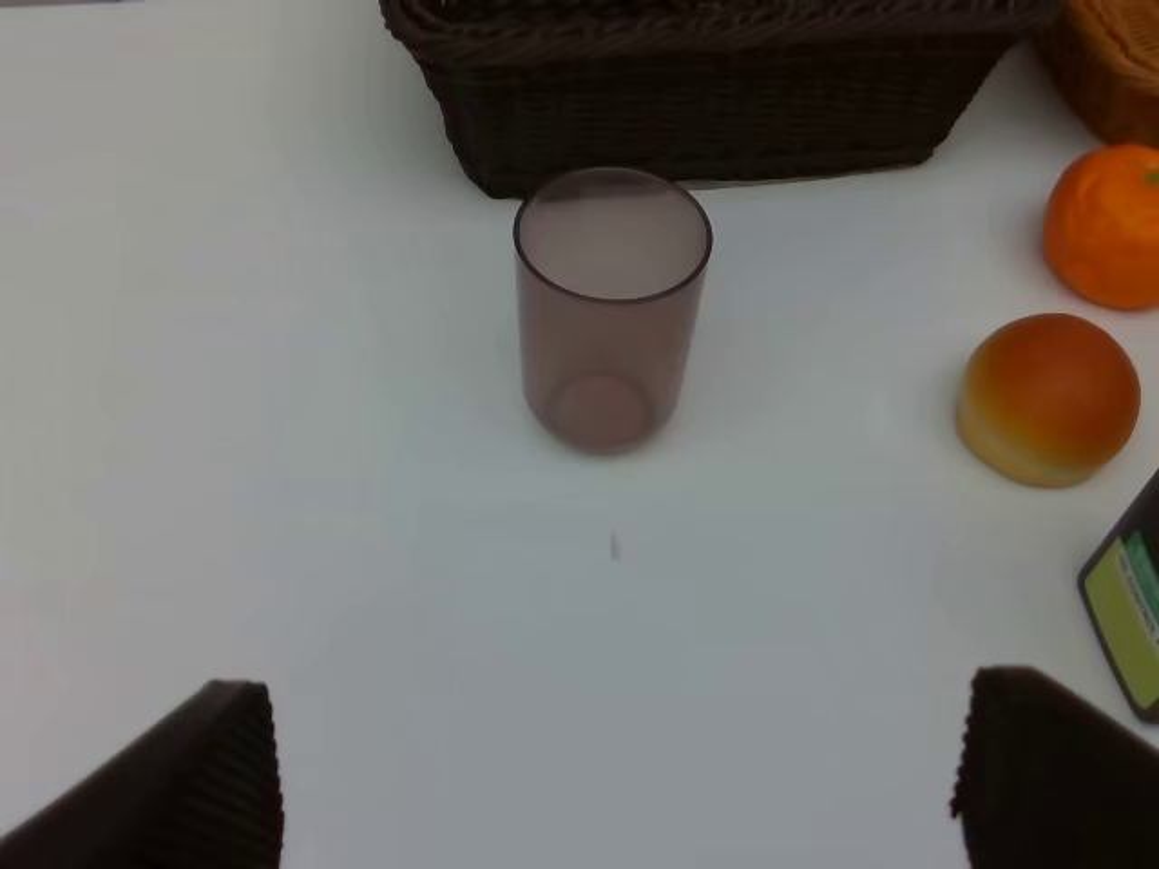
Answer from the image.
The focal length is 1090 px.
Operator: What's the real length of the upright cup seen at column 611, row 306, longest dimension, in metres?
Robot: 0.109 metres
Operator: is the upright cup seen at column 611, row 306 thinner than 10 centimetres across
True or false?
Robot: true
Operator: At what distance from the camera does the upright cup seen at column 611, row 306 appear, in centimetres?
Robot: 35.2 centimetres
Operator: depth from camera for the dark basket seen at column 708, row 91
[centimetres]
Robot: 47.8 centimetres
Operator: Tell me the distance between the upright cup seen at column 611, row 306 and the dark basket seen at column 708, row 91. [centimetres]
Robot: 17.2 centimetres
